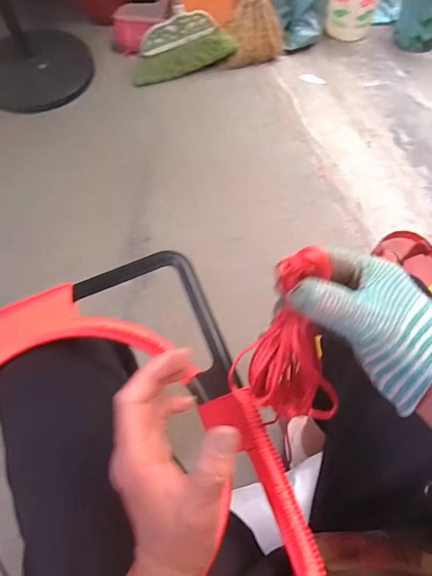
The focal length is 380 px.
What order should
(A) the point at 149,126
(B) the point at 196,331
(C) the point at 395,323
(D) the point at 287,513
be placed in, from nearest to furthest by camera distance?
(C) the point at 395,323 < (D) the point at 287,513 < (B) the point at 196,331 < (A) the point at 149,126

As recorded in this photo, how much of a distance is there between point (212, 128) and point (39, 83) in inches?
23.22

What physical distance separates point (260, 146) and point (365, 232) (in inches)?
16.68

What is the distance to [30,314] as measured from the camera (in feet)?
1.252

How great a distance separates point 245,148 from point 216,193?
0.655ft

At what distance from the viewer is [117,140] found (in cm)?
124.4

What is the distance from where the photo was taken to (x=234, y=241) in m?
1.025

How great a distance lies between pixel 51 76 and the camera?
1.333 metres

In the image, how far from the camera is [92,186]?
3.864ft

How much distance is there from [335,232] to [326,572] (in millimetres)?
889

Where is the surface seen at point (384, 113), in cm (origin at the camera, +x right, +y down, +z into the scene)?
(58.2, -59.7, 128.9)

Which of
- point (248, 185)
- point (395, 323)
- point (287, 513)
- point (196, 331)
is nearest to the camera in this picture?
point (395, 323)

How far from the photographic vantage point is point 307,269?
0.753 feet

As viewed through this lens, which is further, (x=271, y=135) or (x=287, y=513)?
(x=271, y=135)

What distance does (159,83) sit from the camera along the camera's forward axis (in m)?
1.342

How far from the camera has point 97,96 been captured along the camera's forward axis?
4.436 ft

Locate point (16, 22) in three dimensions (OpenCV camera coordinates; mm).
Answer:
(-612, -820, 1276)

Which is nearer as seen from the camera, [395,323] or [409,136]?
[395,323]

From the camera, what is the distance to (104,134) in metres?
1.262

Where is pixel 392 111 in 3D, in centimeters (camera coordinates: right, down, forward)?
(61.1, -60.7, 128.9)

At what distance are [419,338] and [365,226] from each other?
0.930m

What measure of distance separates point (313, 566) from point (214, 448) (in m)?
0.161

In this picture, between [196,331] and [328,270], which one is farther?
[196,331]
